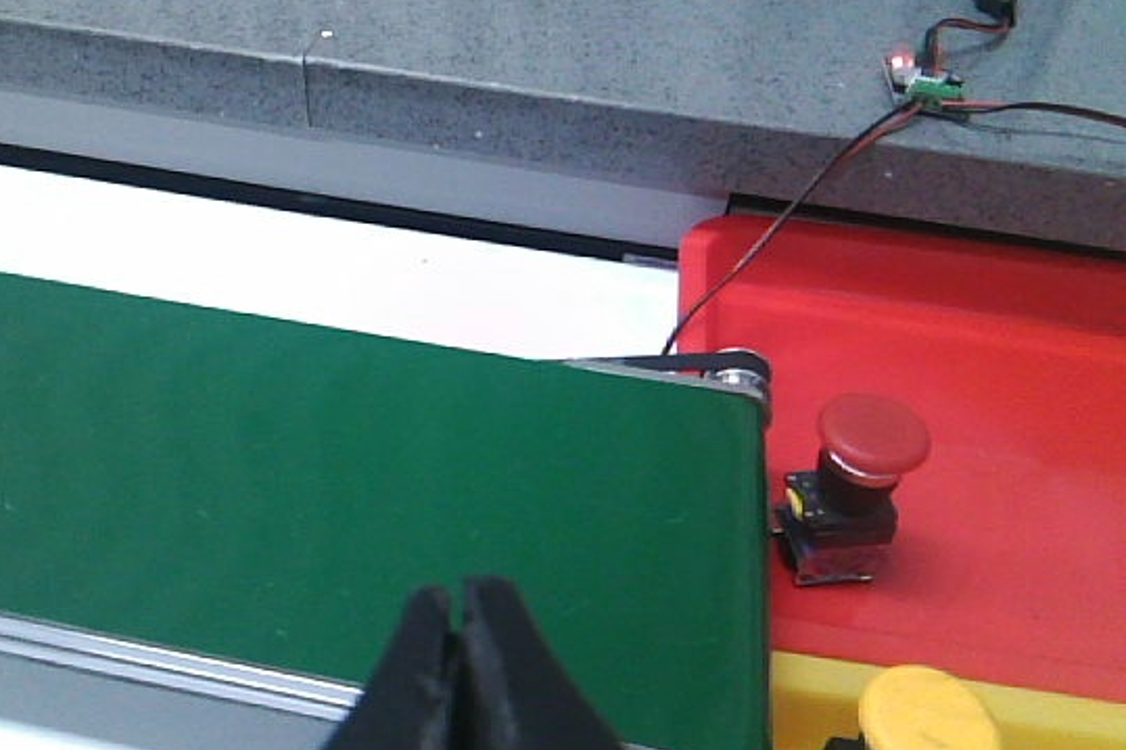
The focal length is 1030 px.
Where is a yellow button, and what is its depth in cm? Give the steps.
Position in the image: (932, 740)
Opposite edges: (868, 747), (987, 714)
Apparent size = sqrt((987 - 868)^2 + (747 - 714)^2) = 123 px
Physical size ≈ 3.5 cm
Depth = focal length * physical size / apparent size = 1030 * 3.5 / 123 = 29.3 cm
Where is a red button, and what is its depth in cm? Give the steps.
Position in the image: (872, 437)
Opposite edges: (839, 396), (903, 471)
Apparent size = sqrt((903 - 839)^2 + (471 - 396)^2) = 99 px
Physical size ≈ 3.5 cm
Depth = focal length * physical size / apparent size = 1030 * 3.5 / 99 = 36.4 cm
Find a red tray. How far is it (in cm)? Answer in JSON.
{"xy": [997, 339], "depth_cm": 52.2}
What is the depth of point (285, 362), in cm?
39.0
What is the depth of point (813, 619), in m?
0.40
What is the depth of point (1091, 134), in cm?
48.7
